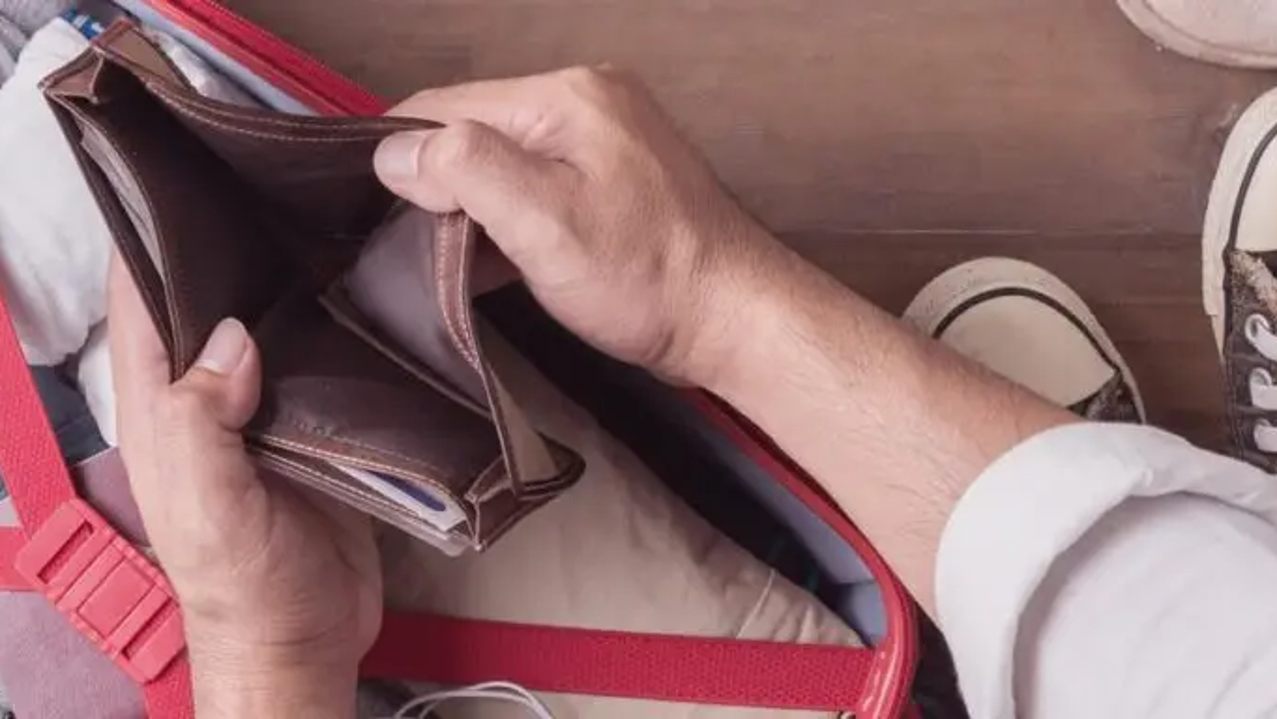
The camera depth at the red strap buckle located at (105, 588) is 65.2 centimetres.
The distance between the lens and the spot at pixel (731, 616) is 66.6 centimetres.
The estimated depth of the spot at pixel (29, 607) from the camera is 66.4 centimetres.
In the real scene, the red strap buckle located at (105, 588) and the spot at pixel (568, 259) are separated by 18.6 centimetres, point to point.
The actual distance between the spot at pixel (731, 616) and the spot at pixel (403, 455) is close to 14.4 centimetres.
